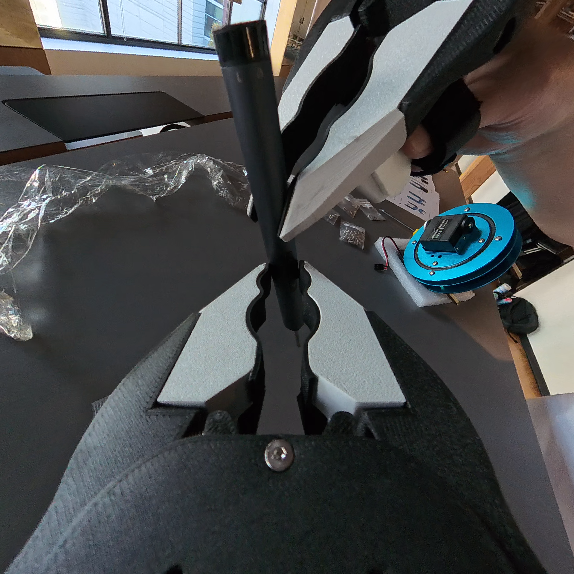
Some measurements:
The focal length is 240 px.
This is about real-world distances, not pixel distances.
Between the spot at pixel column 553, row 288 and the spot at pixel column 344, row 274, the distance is 3.49 metres.
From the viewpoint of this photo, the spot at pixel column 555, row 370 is 2.06 metres away.
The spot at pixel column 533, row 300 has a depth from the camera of 2.63 metres.
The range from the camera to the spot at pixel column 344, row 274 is 0.30 metres.
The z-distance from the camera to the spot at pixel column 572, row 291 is 2.33 metres.
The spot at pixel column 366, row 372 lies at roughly 0.07 metres from the camera.
